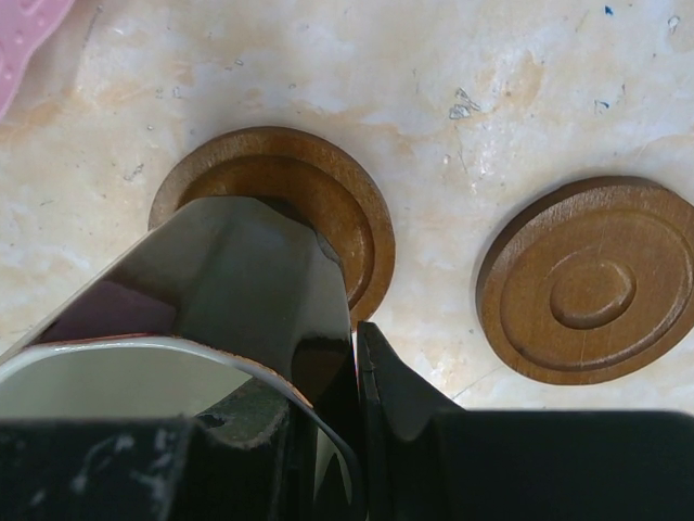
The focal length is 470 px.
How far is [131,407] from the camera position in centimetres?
13.8

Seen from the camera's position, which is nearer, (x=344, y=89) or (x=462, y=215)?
(x=344, y=89)

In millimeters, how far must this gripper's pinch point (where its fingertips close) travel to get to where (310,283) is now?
24

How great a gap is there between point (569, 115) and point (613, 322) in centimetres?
10.4

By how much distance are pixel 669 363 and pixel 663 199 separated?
0.347 ft

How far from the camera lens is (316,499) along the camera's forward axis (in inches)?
3.74

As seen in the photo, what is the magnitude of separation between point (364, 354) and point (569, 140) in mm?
142

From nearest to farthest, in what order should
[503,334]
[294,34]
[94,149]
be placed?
[294,34]
[94,149]
[503,334]

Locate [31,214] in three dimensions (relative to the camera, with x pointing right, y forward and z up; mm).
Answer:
(-143, 213, 21)

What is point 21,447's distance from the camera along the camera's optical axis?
3.2cm

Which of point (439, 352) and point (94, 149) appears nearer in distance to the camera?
point (94, 149)

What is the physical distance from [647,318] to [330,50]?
0.631ft

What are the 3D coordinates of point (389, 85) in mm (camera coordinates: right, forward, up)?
(17, 185, 69)

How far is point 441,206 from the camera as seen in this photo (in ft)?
0.68

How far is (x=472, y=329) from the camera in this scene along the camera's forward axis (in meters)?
0.24

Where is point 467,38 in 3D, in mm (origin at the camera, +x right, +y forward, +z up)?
(46, 177, 84)

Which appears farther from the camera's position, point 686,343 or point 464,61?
point 686,343

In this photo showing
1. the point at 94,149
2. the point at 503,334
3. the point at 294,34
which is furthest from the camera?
the point at 503,334

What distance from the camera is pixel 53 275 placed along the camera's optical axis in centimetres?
22.8

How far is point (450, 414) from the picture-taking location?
0.119ft

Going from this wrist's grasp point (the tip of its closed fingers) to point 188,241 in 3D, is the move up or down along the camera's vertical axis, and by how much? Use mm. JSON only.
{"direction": "up", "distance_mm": 26}

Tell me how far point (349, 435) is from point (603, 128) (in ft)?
0.56

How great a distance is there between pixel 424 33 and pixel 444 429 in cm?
17.2

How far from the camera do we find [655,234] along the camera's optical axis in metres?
0.20

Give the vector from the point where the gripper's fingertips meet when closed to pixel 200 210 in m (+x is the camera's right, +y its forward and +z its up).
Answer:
(-0.046, 0.004, 0.038)

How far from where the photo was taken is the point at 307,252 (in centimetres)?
15.3

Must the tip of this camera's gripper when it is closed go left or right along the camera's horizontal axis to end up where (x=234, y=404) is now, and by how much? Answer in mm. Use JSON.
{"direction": "left", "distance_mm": 18}
